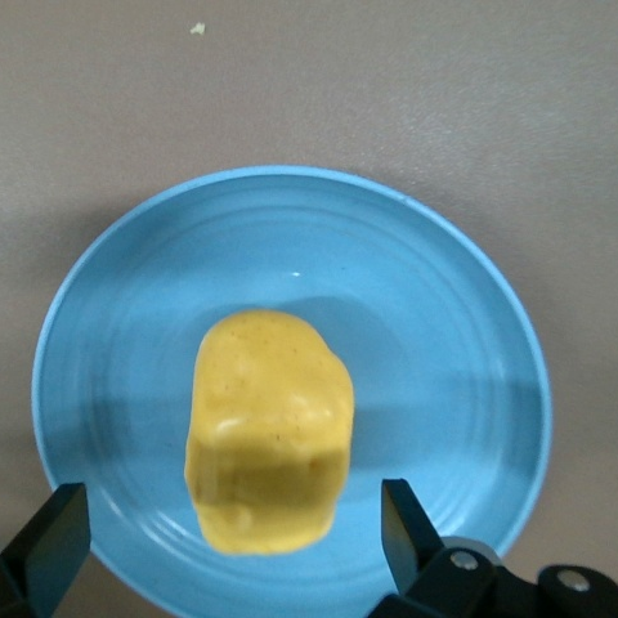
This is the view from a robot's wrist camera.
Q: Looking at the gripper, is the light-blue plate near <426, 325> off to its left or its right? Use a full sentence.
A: Aligning the TCP with the light-blue plate near <426, 325> requires a shift to the right.
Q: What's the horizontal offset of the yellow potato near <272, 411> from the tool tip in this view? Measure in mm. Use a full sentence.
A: Relative to the jaws, the side-to-side position of the yellow potato near <272, 411> is 12 mm right.
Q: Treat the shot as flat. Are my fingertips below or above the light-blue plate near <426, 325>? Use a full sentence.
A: The fingertips appear below the light-blue plate near <426, 325> in the shot.
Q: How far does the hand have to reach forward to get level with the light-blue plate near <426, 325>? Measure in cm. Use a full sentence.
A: The axial distance from the jaws to the light-blue plate near <426, 325> is 2.7 cm.
